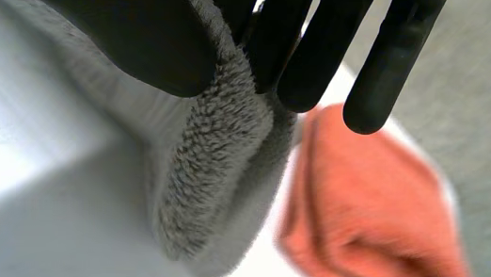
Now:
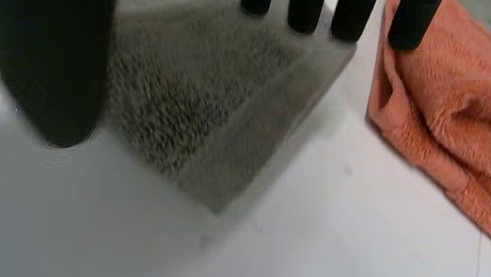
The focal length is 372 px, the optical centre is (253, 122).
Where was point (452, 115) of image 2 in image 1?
[343, 244]
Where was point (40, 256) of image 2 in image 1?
out of view
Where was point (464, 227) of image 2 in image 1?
out of view
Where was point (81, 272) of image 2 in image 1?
out of view
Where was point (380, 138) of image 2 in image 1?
[289, 256]
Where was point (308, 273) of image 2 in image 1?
out of view
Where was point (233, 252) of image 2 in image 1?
out of view
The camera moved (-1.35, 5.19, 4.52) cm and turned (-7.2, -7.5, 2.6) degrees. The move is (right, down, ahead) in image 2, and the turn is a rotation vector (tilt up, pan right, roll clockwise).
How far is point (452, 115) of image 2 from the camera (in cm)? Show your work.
Match in image 1: (343, 244)
Lens distortion: small
With the camera's turn undone = (343, 244) rotated by (7.2, 7.5, -2.6) degrees = (397, 193)
Disparity in y = 193 - 115 = 78 px
Pixels from centre = 193 - 122 = 71 px
Depth = (focal length * move down - pixels from centre * move ahead) / disparity = (372 * 5.19 - 71 * 4.52) / 78 = (1930.68 - 320.92) / 78 = 1609.76 / 78 = 20.6 cm
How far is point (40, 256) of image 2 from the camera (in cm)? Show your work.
Match in image 1: out of view, so can't triangulate
Estimated depth ~ 10.6 cm
